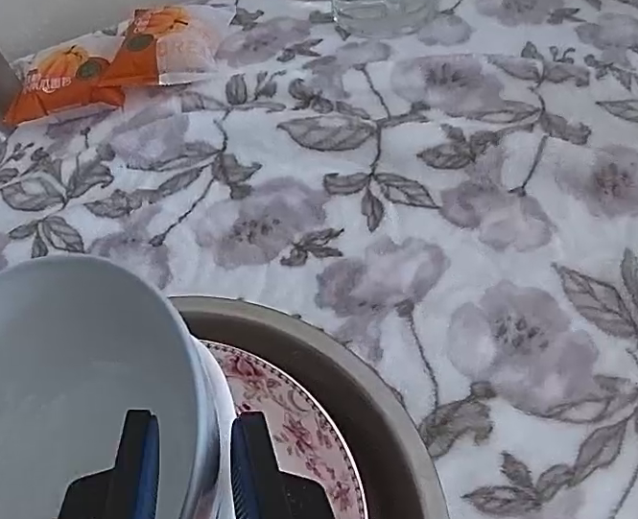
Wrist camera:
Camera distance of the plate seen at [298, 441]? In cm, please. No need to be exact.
roughly 23 cm
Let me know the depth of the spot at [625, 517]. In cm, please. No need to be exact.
roughly 22 cm
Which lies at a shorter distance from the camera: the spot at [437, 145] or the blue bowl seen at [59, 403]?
the blue bowl seen at [59, 403]
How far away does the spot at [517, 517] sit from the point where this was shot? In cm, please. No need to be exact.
roughly 23 cm
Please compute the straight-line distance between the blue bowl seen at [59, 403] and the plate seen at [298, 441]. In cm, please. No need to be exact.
roughly 11 cm
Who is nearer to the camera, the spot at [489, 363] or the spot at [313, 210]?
the spot at [489, 363]
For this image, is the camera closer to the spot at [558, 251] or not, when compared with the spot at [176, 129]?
yes
